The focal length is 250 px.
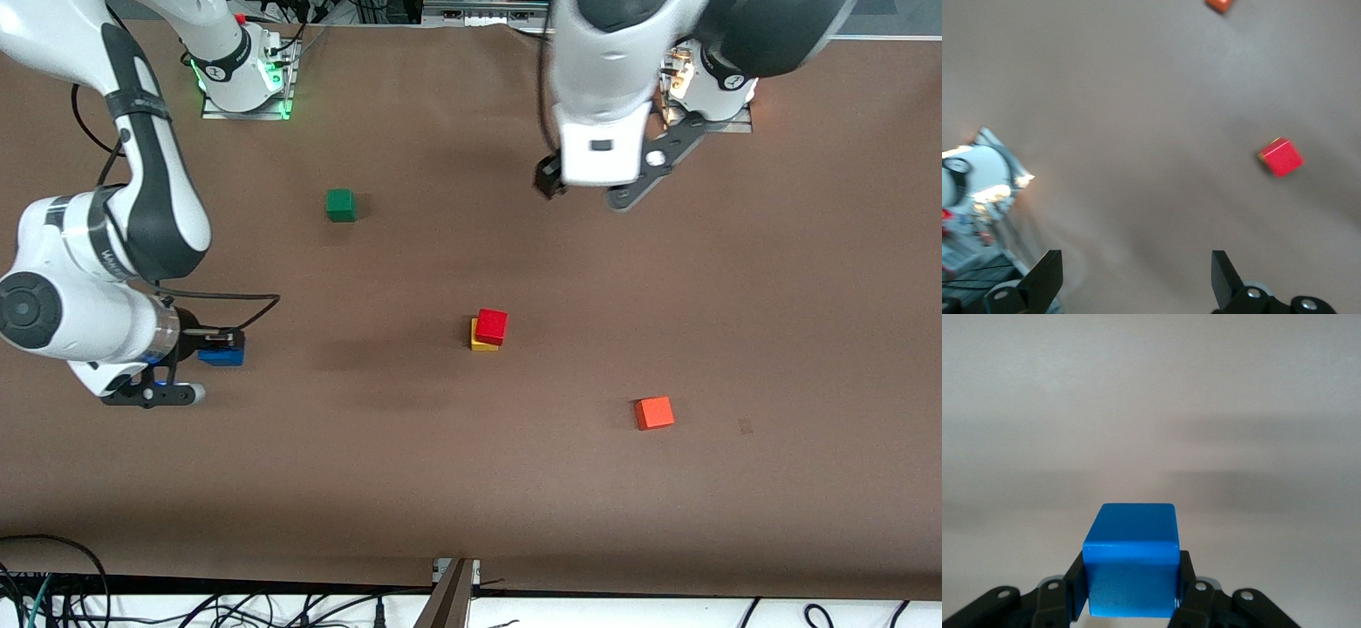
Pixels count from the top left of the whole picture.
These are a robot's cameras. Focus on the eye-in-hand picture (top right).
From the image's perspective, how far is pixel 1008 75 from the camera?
645mm

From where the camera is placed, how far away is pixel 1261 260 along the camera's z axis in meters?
0.589

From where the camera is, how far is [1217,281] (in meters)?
0.137

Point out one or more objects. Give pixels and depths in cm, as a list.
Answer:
- red block [1280,157]: 48.7 cm

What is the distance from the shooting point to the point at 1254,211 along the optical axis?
568mm

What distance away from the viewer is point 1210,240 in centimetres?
61.0

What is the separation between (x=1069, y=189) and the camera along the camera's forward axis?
26.66 inches

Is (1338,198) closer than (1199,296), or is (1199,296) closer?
(1338,198)

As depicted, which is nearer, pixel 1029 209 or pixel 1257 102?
pixel 1257 102

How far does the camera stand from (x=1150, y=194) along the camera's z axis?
2.039ft

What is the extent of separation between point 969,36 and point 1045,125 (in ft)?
0.985

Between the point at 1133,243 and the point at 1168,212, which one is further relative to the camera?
the point at 1133,243

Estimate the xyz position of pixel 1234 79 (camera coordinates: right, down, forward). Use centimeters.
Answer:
(16.5, -16.5, 51.5)

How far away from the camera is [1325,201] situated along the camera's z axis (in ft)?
1.724

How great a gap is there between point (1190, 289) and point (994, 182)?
588 mm

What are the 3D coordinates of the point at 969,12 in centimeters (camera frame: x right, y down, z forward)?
(-45.9, -36.9, 63.1)

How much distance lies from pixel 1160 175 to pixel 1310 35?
409 mm

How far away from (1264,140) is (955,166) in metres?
0.709
